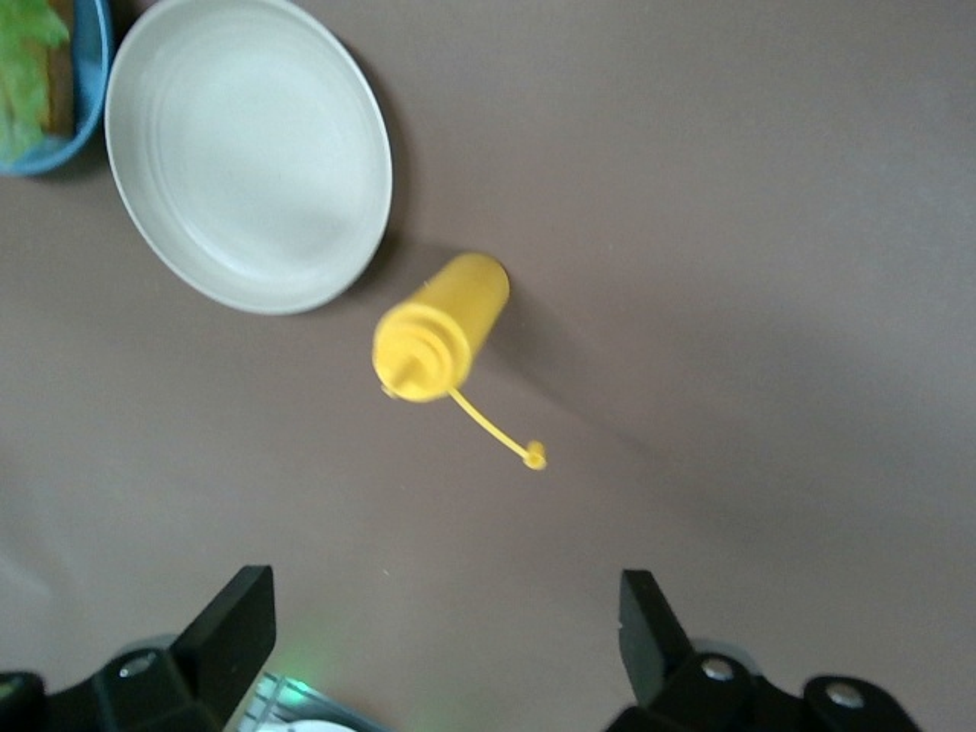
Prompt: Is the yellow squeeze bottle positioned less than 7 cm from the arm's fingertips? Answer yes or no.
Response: No

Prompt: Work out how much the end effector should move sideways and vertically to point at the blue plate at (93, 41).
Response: Left by 24.4 cm, then up by 24.4 cm

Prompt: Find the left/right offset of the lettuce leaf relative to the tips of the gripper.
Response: Left by 27.1 cm

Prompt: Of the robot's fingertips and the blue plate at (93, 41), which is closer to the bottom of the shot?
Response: The robot's fingertips

